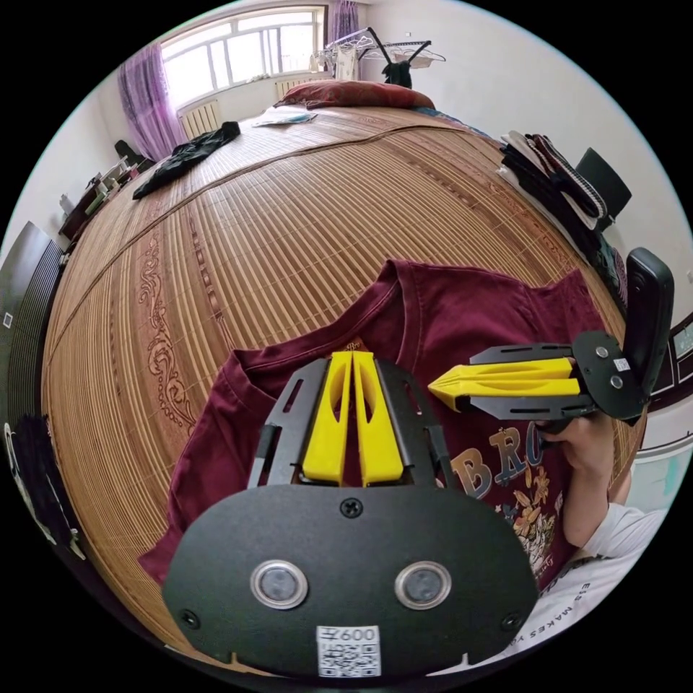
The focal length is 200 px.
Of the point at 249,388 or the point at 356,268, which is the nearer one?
the point at 249,388

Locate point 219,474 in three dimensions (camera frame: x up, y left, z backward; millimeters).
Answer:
(-131, 138, -167)

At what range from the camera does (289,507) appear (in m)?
0.045

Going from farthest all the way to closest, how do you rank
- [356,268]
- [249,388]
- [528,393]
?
[356,268] → [249,388] → [528,393]

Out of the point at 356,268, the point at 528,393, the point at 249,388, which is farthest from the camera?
the point at 356,268

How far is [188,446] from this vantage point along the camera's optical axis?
16.9 centimetres

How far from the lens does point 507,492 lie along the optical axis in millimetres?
173

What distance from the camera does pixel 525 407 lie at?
122 mm

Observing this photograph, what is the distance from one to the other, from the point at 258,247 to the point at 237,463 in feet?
0.895

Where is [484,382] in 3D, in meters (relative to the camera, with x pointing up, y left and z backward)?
(-0.028, -0.122, -0.159)

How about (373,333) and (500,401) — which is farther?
(373,333)

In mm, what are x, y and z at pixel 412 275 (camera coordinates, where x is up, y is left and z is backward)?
(92, -76, -228)

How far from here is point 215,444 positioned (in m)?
0.175

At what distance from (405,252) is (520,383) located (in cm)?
21.5

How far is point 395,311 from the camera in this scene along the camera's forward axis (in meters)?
0.224

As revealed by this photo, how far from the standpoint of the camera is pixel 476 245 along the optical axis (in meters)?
0.271

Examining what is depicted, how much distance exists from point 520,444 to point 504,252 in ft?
1.027

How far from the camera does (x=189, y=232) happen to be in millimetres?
257

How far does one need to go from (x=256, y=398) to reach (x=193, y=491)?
0.143m

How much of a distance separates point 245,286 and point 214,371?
4.30 inches

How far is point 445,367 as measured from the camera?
8.33 inches

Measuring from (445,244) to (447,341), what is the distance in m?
0.162
